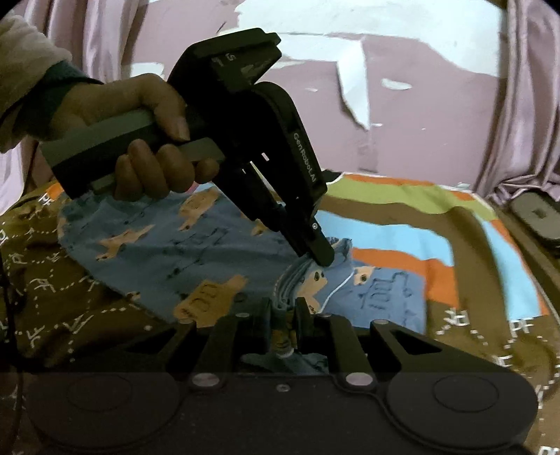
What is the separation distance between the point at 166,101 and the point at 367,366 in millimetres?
170

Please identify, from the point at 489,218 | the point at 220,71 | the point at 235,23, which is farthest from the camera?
the point at 235,23

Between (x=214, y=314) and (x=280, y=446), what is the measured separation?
183 millimetres

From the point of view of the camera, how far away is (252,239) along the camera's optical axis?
306 mm

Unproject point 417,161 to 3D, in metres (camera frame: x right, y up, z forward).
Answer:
(0.307, 0.180, 0.522)

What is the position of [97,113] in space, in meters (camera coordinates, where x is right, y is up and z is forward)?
(-0.125, 0.087, 0.131)

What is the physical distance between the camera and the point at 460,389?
0.044 m

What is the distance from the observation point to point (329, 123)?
50.7 cm

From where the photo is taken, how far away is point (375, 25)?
37.5 centimetres

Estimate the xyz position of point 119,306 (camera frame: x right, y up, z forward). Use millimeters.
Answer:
(-146, -59, 199)

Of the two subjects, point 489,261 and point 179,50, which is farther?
point 179,50

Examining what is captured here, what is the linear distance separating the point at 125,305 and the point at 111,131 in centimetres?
15.0

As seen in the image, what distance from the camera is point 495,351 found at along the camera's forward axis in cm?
17.9

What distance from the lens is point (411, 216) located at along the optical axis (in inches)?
14.44

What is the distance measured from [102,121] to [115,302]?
0.161 m

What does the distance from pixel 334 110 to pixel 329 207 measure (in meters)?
0.245

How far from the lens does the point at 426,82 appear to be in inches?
16.62

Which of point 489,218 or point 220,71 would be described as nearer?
point 220,71

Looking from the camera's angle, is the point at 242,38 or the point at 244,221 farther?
the point at 244,221

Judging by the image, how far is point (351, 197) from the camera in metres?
0.425

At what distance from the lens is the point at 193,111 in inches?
6.18

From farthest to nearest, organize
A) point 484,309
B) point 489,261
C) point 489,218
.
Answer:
point 489,218
point 489,261
point 484,309

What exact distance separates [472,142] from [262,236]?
1.802 ft
